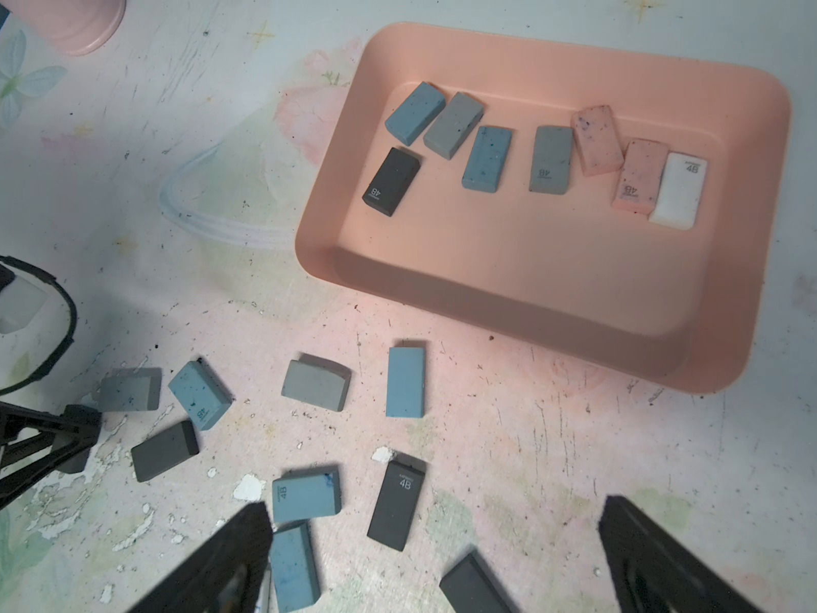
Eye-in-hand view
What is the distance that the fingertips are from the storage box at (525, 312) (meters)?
That's about 0.169 m.
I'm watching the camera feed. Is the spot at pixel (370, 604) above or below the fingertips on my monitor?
The spot at pixel (370, 604) appears below the fingertips in the shot.
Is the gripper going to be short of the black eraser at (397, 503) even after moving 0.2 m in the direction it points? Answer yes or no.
no
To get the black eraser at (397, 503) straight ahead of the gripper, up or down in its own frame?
It's down in the gripper's frame.
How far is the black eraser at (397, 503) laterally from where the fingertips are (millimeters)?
Around 19 mm to the left.
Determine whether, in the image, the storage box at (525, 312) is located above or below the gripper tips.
In the image, the storage box at (525, 312) is above the gripper tips.
